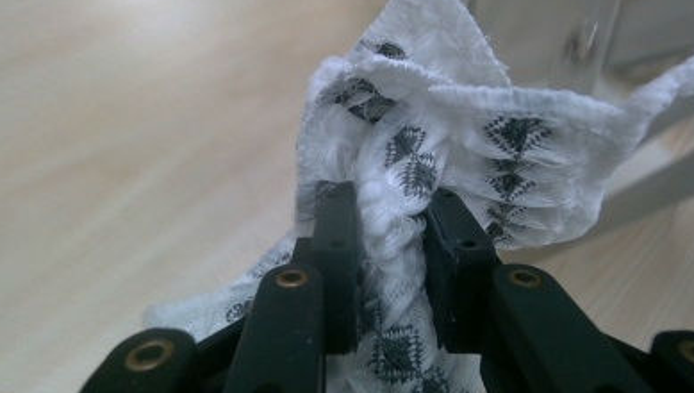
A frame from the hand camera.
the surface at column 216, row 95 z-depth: 0.185 m
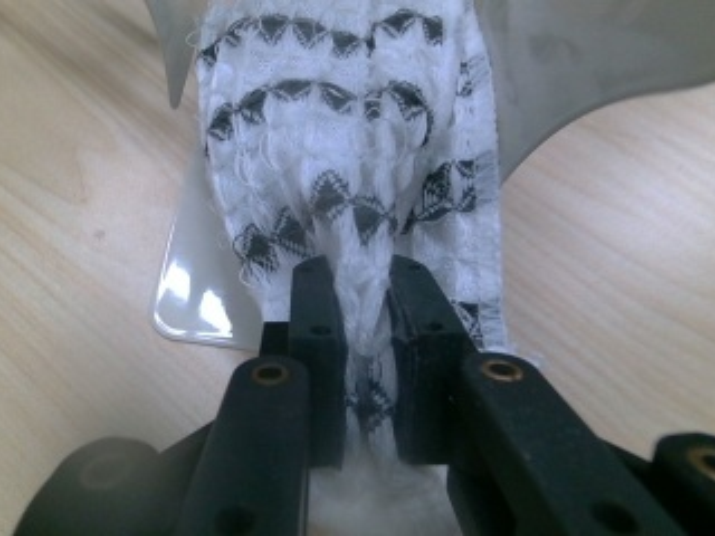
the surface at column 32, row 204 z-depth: 0.153 m
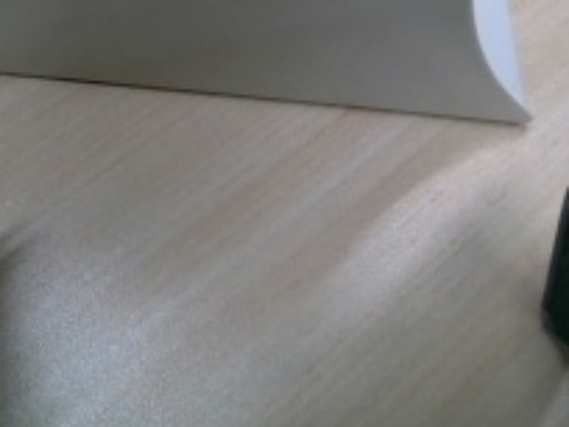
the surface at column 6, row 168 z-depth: 0.106 m
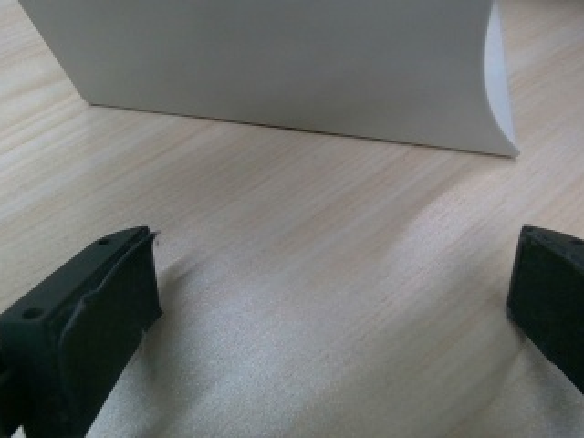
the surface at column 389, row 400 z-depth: 0.092 m
